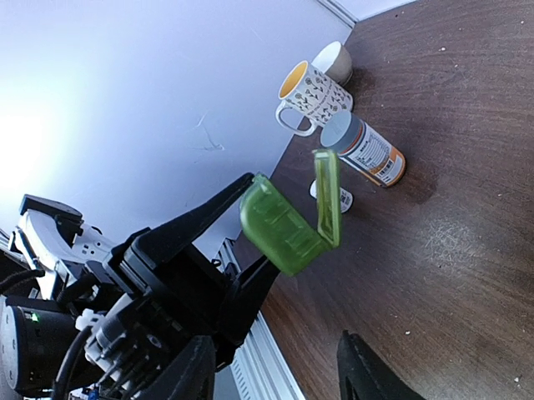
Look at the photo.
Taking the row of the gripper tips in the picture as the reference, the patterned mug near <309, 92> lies above it.
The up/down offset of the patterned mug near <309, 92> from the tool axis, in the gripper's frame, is 6.9 cm up.
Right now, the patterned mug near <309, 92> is 44.3 cm from the gripper tips.
